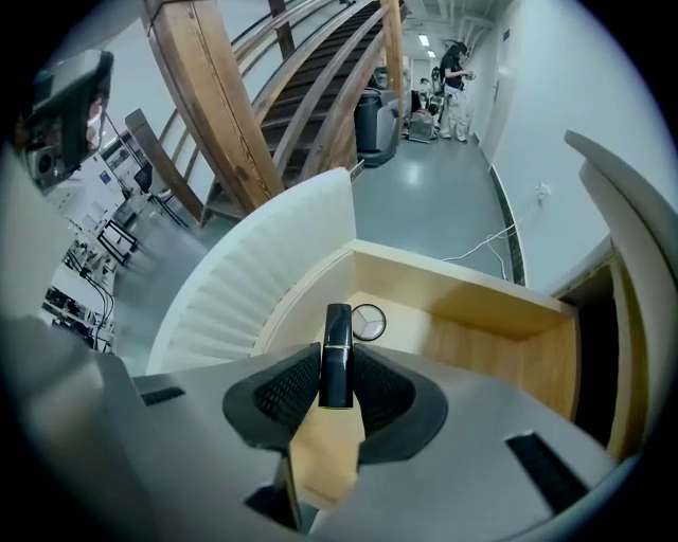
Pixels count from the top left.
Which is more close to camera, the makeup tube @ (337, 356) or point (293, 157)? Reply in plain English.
Closer: the makeup tube @ (337, 356)
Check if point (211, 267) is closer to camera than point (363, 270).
yes
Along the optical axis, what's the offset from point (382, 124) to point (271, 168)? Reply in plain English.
Just about -66.6 centimetres.
